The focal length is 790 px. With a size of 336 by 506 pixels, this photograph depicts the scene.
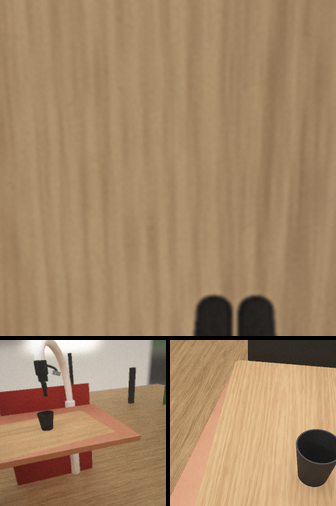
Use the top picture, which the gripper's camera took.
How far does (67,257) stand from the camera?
311mm

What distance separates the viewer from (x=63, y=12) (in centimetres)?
27.7

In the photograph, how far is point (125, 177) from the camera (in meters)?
0.297

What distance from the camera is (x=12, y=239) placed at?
0.310 metres
